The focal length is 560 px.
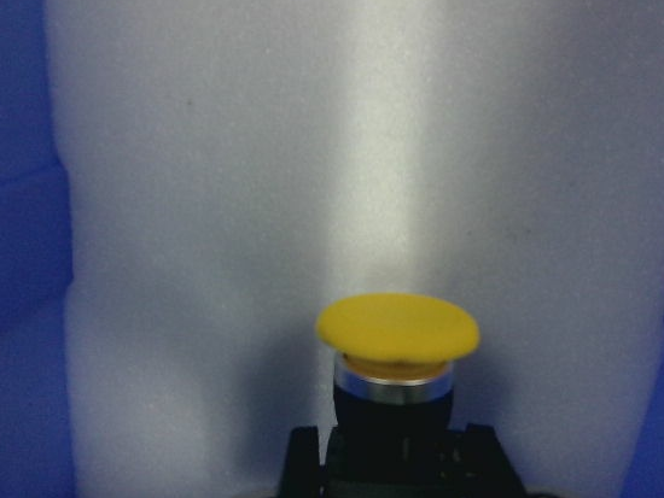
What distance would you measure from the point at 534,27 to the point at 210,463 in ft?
0.503

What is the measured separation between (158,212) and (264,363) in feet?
0.171

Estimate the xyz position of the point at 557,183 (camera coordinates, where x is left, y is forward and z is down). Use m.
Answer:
(-0.061, 0.150, -0.018)

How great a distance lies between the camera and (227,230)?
15.2 cm

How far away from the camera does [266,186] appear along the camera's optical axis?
0.489ft

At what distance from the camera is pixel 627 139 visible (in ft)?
0.479

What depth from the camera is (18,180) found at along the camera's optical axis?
128 millimetres

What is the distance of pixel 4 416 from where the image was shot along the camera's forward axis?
133mm

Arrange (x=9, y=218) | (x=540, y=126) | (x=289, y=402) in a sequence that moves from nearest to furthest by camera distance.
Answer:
(x=9, y=218) → (x=540, y=126) → (x=289, y=402)

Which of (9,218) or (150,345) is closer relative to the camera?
(9,218)

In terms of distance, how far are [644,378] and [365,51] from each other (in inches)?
4.94

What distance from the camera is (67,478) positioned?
168 millimetres

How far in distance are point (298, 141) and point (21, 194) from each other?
0.066 meters

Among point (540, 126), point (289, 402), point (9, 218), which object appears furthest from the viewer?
point (289, 402)

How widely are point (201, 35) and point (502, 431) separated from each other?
0.465ft

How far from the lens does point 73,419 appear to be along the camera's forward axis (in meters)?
0.167

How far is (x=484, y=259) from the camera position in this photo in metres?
0.156

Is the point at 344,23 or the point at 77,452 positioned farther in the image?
the point at 77,452

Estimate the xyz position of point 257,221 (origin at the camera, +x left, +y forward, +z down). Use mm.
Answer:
(20, 152, -7)

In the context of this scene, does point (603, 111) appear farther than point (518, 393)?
No

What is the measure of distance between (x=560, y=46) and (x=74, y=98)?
4.80 inches

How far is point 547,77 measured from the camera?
0.466 ft

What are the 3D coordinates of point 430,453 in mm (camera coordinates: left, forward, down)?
(-23, 130, 48)
